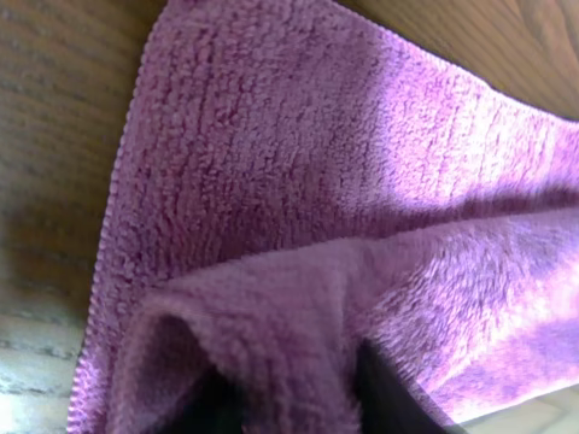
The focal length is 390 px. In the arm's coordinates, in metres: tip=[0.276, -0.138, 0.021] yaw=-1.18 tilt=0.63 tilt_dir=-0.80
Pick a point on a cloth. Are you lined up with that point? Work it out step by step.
Cloth: pixel (354, 200)
Where the gripper would land if it went straight down: (242, 306)
Gap right in the image: about 0.040 m
Gap up in the image: about 0.030 m
Image right, in the arm's axes = (cos(yaw), sin(yaw)) = (cos(-1.18), sin(-1.18)) = (0.381, -0.925)
Image up, in the arm's axes = (-sin(yaw), cos(yaw)) = (0.925, 0.381)
Move = gap right * image right + gap up * image up = 0.040 * (0.381, -0.925) + 0.030 * (0.925, 0.381) = (0.043, -0.026) m
Target = tip + move = (0.276, -0.138) + (0.043, -0.026) = (0.319, -0.164) m
Length of the move = sqrt(0.043^2 + (-0.026)^2) = 0.050 m
Lined up (within 0.02 m)? 0.050 >= 0.02, so no
